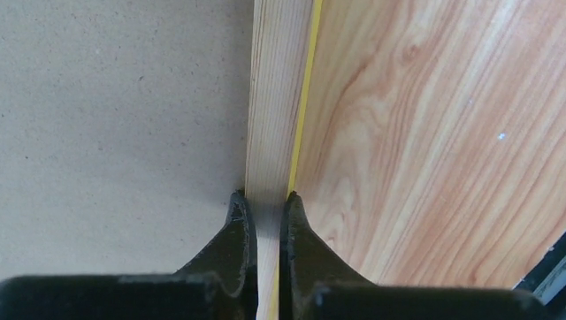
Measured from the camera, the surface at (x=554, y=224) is 14.1 centimeters away.
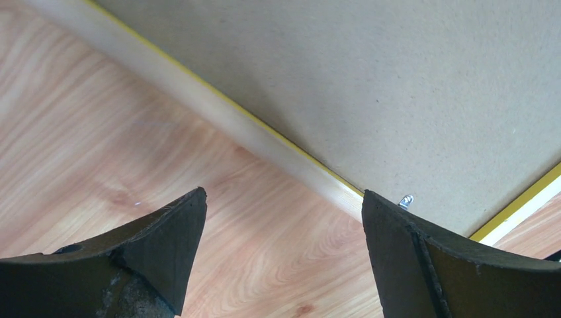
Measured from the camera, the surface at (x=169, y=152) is 16.3 centimeters away.
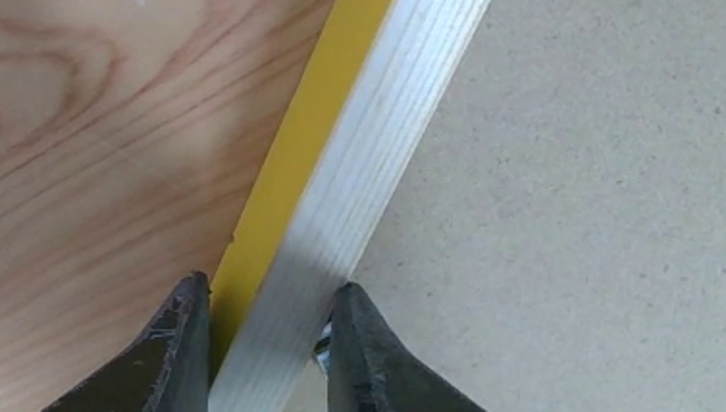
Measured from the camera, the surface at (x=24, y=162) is 13.2 centimeters away.
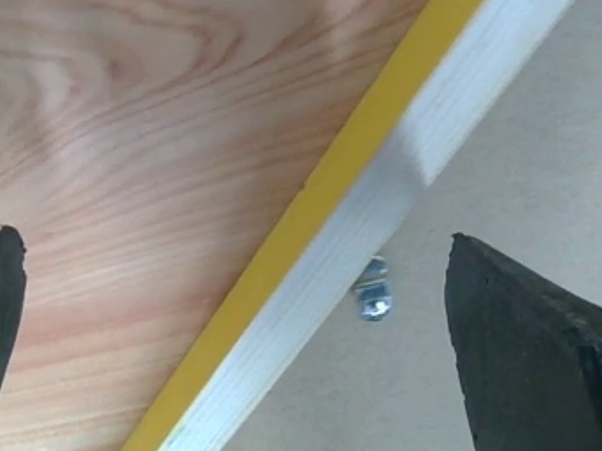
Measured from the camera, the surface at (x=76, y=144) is 16.6 centimeters away.
